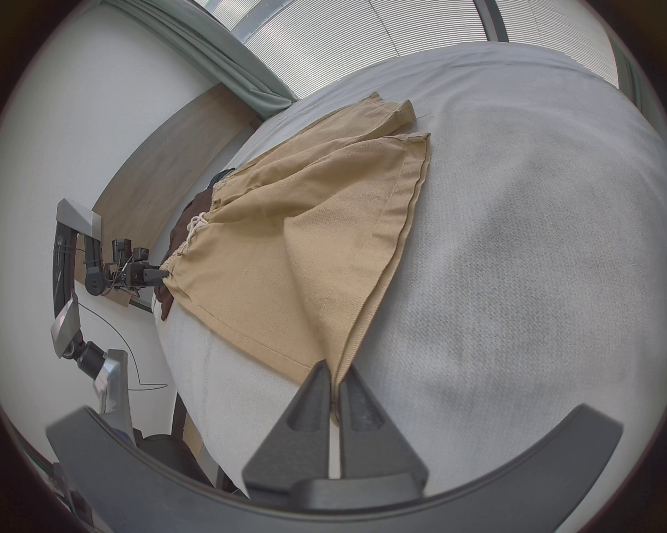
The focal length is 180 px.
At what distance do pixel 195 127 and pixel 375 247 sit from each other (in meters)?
1.346

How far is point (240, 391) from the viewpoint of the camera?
0.136 m

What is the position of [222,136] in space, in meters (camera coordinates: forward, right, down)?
(0.889, -0.713, -0.846)

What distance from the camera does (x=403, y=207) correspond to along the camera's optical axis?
0.391ft

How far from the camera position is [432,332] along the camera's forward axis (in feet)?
0.278

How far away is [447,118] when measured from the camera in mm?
144

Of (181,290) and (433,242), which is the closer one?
(433,242)

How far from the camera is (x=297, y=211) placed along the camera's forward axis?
0.583 ft

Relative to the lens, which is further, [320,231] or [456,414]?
[320,231]

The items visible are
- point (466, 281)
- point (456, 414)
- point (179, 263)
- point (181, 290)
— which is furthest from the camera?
point (179, 263)

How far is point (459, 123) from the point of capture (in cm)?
13.2

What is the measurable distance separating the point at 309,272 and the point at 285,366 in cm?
7.2

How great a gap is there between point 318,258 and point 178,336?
0.351 m

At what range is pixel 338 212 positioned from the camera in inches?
5.57

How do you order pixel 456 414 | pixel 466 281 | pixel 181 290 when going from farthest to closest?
pixel 181 290
pixel 466 281
pixel 456 414

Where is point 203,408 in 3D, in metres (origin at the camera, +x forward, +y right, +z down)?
(0.154, -0.158, 0.172)

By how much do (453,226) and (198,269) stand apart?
0.342m

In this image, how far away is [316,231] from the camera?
0.142 metres

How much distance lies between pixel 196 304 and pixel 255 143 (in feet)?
2.504

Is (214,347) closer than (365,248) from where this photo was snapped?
No

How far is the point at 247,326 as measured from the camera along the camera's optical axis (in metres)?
0.155

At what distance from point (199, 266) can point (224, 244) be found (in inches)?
2.73

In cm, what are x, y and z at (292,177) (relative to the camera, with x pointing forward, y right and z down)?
(17.9, -4.3, -9.6)
